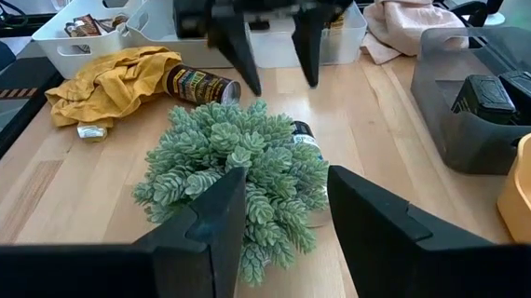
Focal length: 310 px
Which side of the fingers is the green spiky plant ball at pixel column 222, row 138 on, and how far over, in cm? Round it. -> left: 3cm
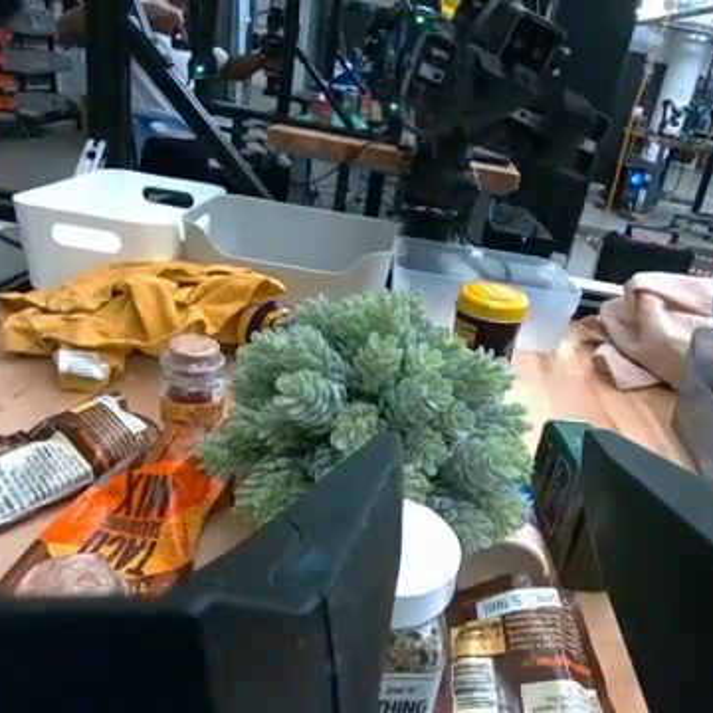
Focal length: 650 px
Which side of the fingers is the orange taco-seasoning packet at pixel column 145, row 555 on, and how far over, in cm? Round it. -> left: 14cm
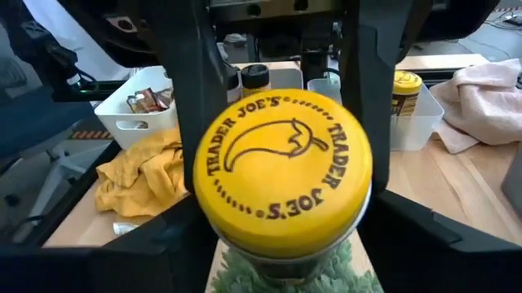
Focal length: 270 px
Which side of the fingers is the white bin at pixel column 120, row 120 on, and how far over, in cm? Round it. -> left: 24cm
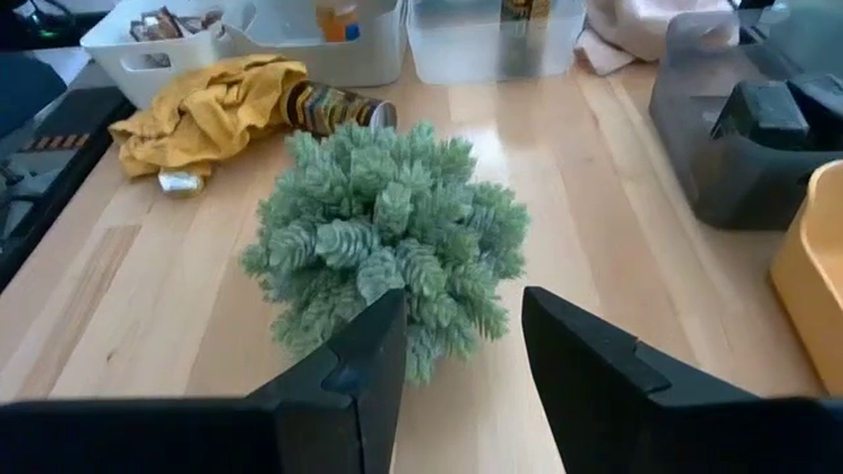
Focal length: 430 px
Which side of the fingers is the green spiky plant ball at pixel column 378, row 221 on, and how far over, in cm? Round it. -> left: 3cm
